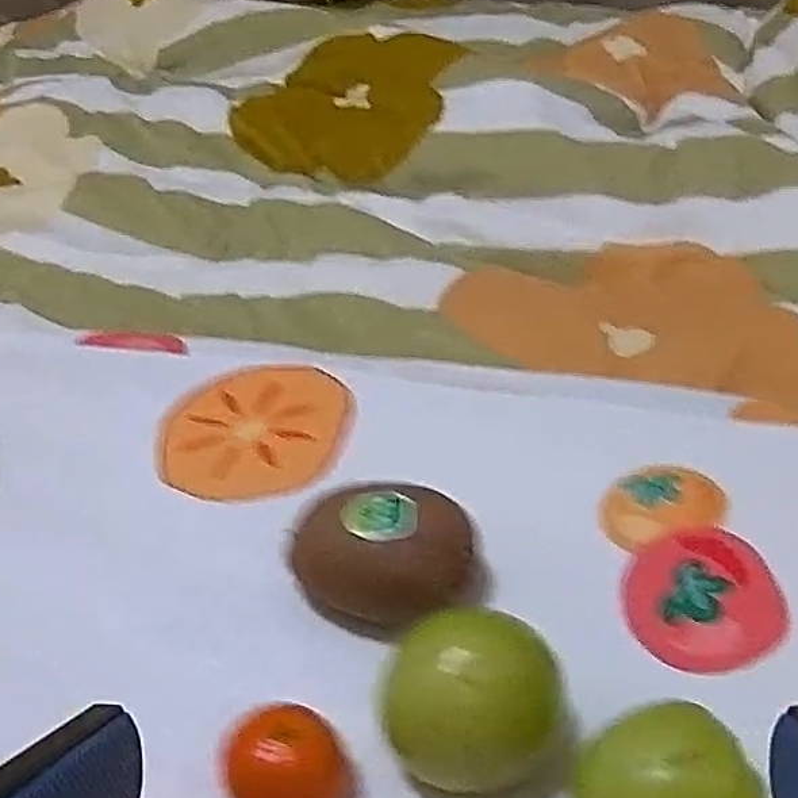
A scan reads the image's pixels row by row starting from the bottom. Which does it reach first, the kiwi or the green apple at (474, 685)? the green apple
Zoomed in at the top of this image and scrolling down, which of the green apple or the kiwi comes into view first? the kiwi
